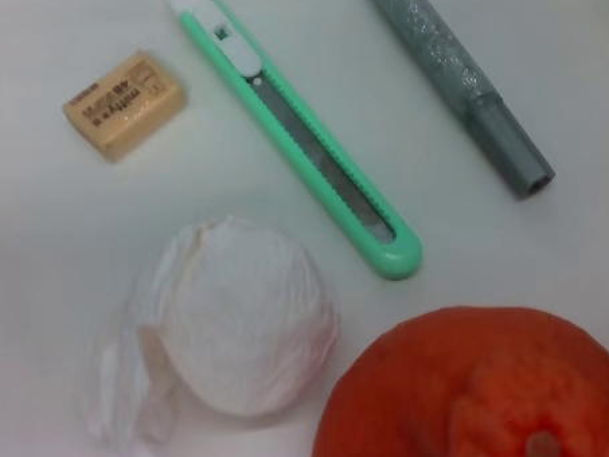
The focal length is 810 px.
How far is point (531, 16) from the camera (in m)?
0.290
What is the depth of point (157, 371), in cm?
19.6
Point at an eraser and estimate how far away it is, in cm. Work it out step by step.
Pixel: (116, 113)
Edge pixels: (85, 137), (168, 72)
Apparent span = √((168 − 85)² + (137 − 72)²) = 105 px
True span ≈ 3.3 cm
Depth = focal length × true span / apparent span = 810 × 3.3 / 105 = 25.5 cm
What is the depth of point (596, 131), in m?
0.266
